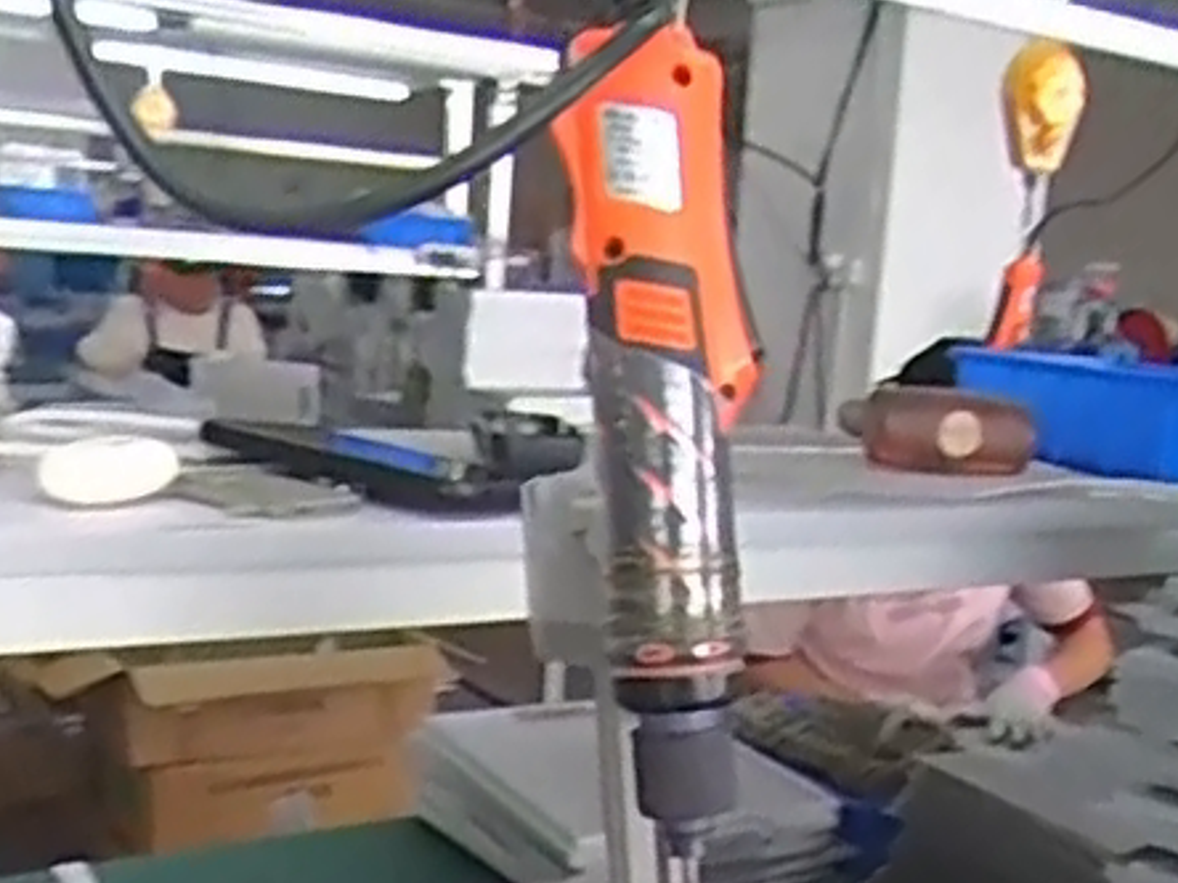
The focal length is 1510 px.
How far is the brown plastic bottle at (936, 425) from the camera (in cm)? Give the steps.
Edge pixels: (839, 421), (1035, 433)
Real size ≈ 12.1 cm
Size in the image = √((1035 − 839)² + (433 − 421)²) = 196 px
Depth = focal length × real size / size in the image = 1510 × 12.1 / 196 = 93.2 cm
